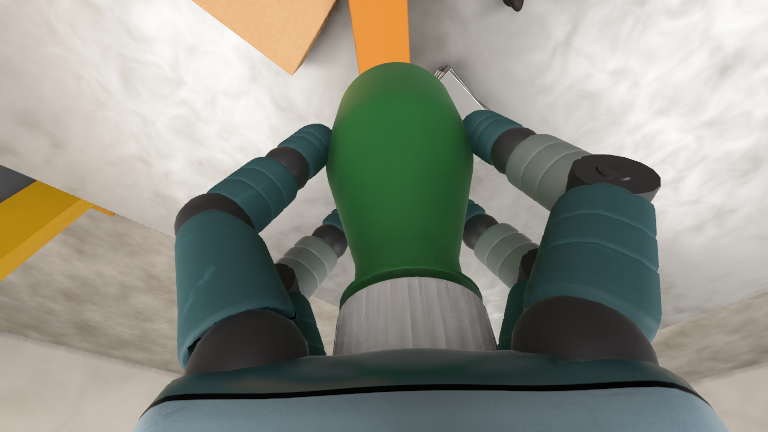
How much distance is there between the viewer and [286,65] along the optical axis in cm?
35.0

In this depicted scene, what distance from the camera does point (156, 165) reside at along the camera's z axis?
50.2 centimetres

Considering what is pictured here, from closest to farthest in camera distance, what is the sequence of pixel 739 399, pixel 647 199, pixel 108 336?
pixel 647 199
pixel 108 336
pixel 739 399

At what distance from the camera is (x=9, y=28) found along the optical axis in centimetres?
37.2

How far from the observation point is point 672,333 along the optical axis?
2.455m

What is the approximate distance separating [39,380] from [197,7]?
365.3 cm

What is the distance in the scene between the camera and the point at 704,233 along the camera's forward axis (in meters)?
0.611

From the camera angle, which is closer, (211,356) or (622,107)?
(211,356)

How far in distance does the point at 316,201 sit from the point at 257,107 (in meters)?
0.189

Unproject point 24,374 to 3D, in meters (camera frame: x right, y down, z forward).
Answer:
(-2.905, 1.281, 2.343)

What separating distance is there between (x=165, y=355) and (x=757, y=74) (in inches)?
147.53

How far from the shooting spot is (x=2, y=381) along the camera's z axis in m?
2.255

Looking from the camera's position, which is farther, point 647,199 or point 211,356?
point 647,199

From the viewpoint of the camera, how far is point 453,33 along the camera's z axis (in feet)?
1.235

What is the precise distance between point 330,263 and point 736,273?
3.461 feet

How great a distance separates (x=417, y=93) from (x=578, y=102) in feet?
1.489

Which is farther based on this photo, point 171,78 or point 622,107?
point 622,107

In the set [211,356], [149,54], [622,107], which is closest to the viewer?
[211,356]

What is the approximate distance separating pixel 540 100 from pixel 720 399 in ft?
14.763

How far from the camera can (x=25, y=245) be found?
1080 mm

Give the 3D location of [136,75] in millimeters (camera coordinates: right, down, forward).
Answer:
(-349, -198, 408)

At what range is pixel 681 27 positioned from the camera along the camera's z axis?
0.373m

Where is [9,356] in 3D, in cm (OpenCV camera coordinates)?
(-303.4, 113.8, 234.8)
